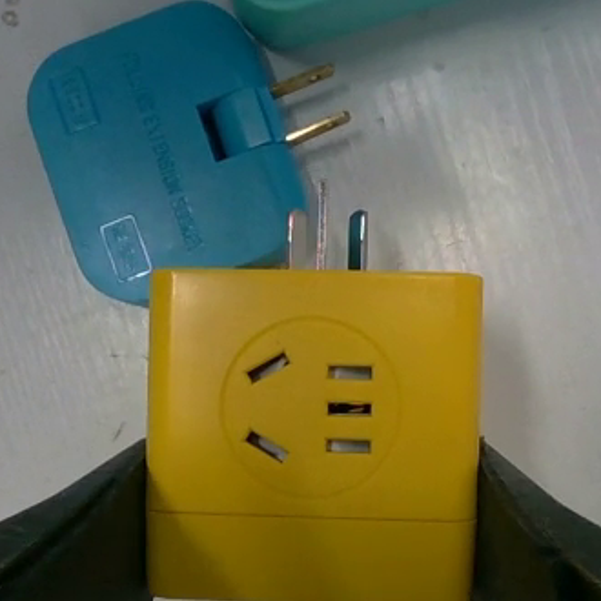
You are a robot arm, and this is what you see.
If this photo were rotated a full 360 degrees, would the blue plug at column 164, row 142 end up to the right or left of the socket block at column 317, row 394?
Answer:
left
In a horizontally flipped copy of this photo, which side would the socket block at column 317, row 394 be on compared with the blue plug at column 164, row 142, left or right?
Answer:
left
